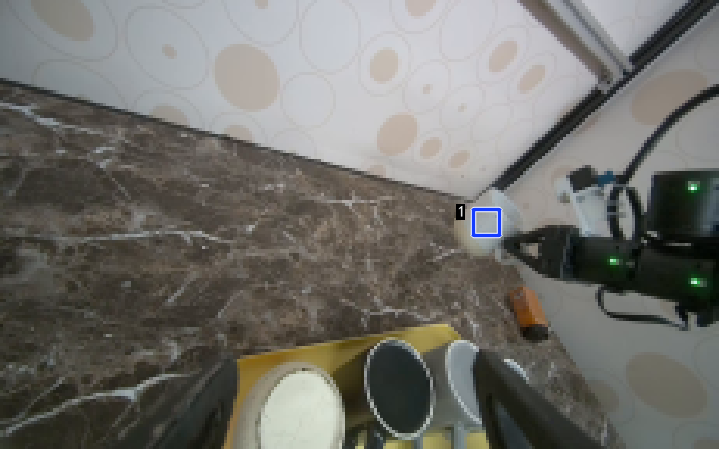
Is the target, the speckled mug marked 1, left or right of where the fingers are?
right
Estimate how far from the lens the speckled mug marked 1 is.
roughly 42.3 cm
